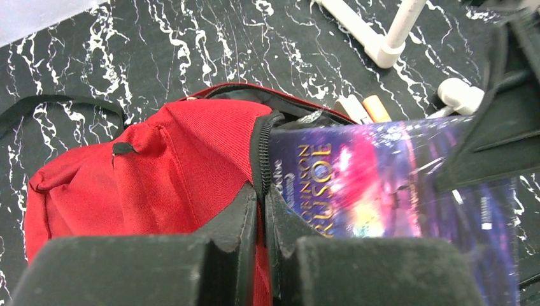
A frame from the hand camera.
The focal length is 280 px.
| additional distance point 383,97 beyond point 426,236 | 20.1 cm |
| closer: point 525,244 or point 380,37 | point 525,244 |
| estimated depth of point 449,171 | 20.7 cm |
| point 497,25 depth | 17.8 cm |
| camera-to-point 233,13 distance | 50.4 cm |
